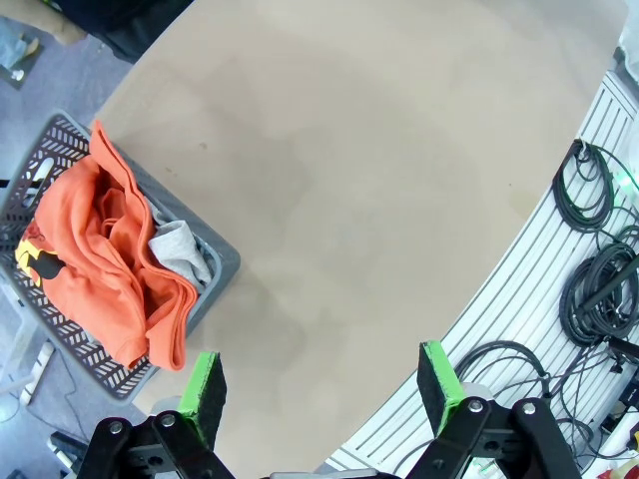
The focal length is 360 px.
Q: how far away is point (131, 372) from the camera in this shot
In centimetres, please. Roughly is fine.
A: Approximately 40 centimetres.
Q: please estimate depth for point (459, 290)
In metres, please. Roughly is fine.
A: I'd estimate 0.45 metres.
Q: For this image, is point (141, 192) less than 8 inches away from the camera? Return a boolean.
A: False
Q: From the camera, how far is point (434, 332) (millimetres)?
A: 453 millimetres from the camera.
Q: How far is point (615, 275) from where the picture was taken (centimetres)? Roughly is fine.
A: That's 54 centimetres.
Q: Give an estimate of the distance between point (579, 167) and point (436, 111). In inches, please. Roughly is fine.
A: Close to 15 inches.
